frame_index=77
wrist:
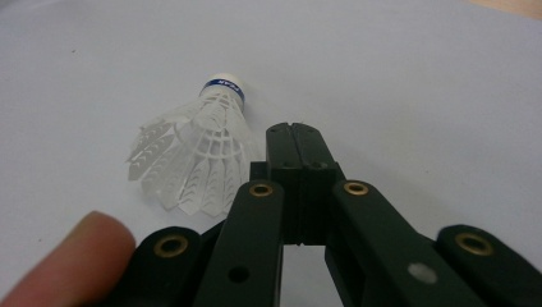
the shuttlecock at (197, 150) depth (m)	0.155
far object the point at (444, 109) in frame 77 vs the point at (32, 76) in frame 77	point at (32, 76) in frame 77
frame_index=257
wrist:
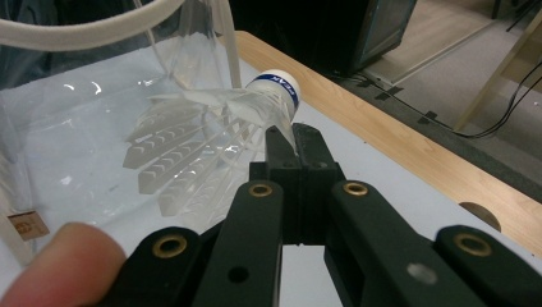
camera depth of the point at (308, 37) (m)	1.439
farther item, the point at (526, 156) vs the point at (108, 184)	point at (526, 156)
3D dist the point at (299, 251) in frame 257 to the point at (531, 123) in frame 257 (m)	1.858
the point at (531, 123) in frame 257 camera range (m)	1.488
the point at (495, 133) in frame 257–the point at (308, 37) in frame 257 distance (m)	1.086
